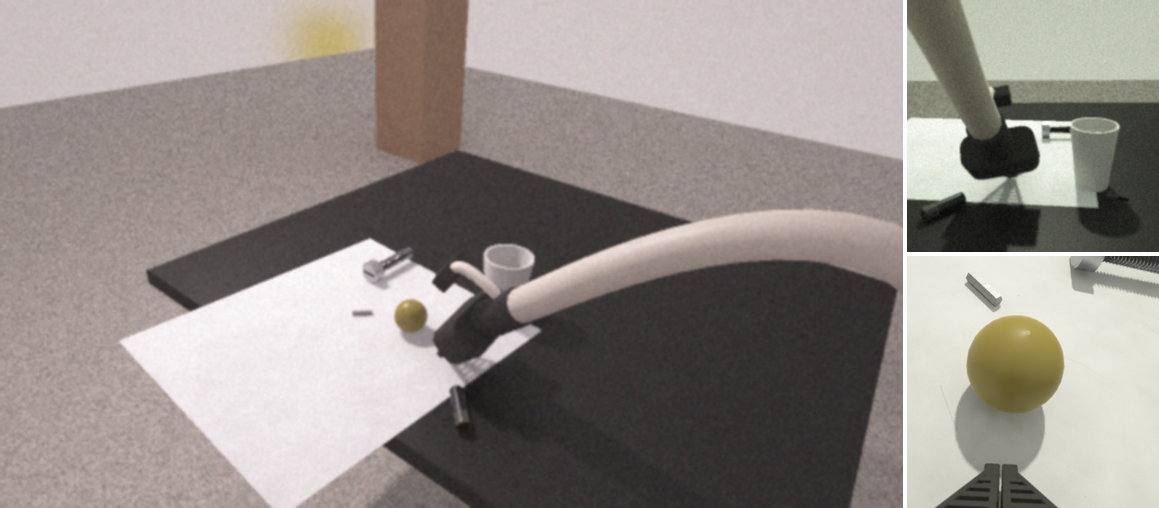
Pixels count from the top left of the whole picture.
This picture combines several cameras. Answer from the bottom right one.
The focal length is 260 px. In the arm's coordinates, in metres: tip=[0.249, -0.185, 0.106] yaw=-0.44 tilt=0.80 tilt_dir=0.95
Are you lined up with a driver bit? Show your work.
Driver bit: at (984, 288)
Going straight down, the gripper lands at: (998, 480)
Gap right in the image ~ -0.016 m
Gap up in the image ~ 0.131 m
Image right, in the arm's axes = (cos(yaw), sin(yaw)) = (cos(-0.44), sin(-0.44)) = (0.905, -0.426)
Image up, in the arm's axes = (-sin(yaw), cos(yaw)) = (0.426, 0.905)
Move = gap right * image right + gap up * image up = -0.016 * (0.905, -0.426) + 0.131 * (0.426, 0.905) = (0.041, 0.125) m
Target = tip + move = (0.249, -0.185) + (0.041, 0.125) = (0.290, -0.060) m
Length of the move = sqrt(0.041**2 + 0.125**2) = 0.132 m
Lined up (within 0.02 m)? 0.132 >= 0.02, so no
